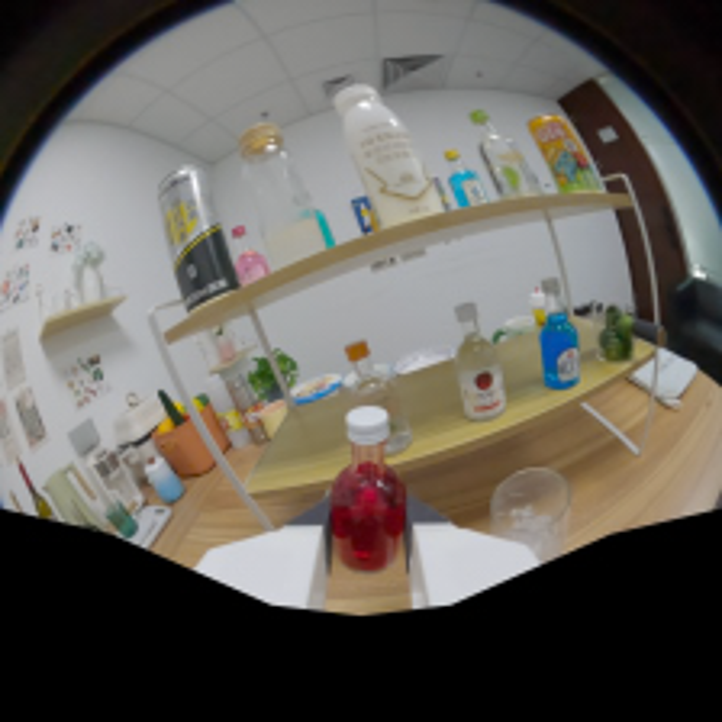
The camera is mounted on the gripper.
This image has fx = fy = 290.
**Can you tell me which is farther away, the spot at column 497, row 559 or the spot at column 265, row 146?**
My answer is the spot at column 265, row 146.

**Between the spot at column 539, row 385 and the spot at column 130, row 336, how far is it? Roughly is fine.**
About 1269mm apart.

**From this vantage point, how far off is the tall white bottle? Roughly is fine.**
Its depth is about 160mm.

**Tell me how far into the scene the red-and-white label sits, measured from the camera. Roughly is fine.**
About 208mm.

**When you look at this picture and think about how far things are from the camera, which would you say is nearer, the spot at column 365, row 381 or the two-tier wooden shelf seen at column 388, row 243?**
That's the two-tier wooden shelf seen at column 388, row 243.

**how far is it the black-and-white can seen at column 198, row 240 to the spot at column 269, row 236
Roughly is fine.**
Roughly 65mm.

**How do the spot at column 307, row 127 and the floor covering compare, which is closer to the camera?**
I can't see the floor covering here.

